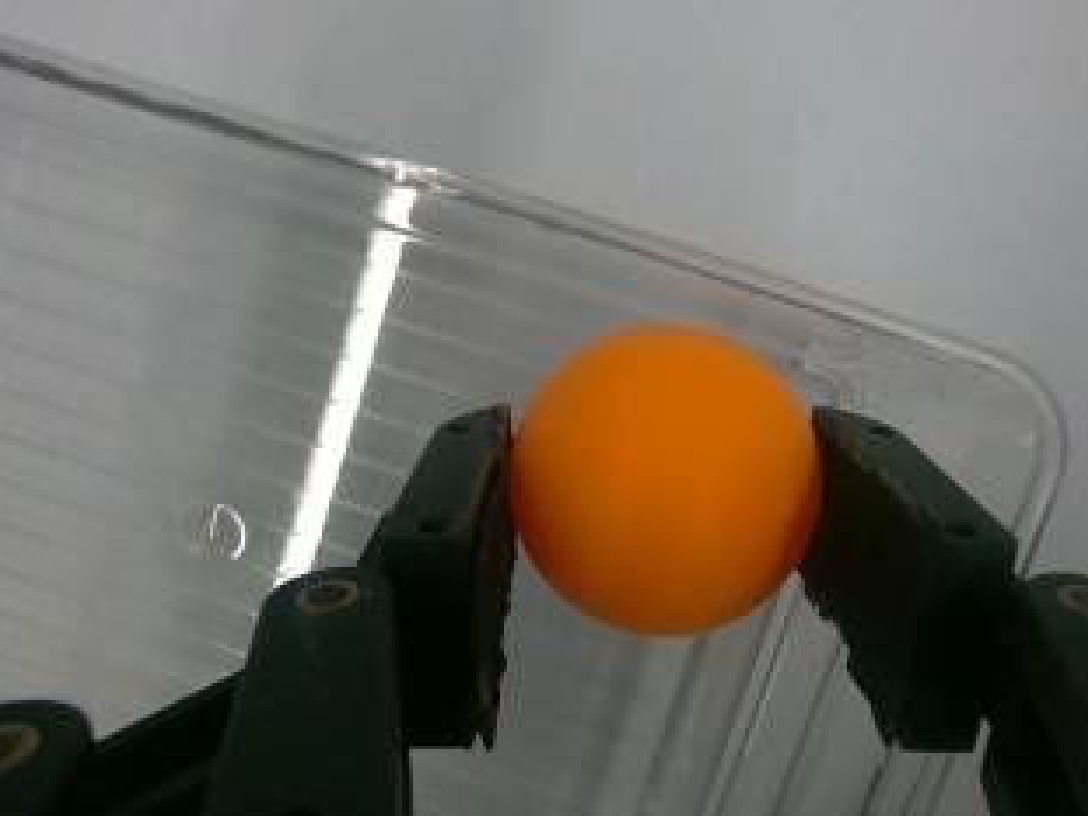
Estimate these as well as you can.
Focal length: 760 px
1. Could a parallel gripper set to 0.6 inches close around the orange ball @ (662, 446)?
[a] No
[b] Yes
a
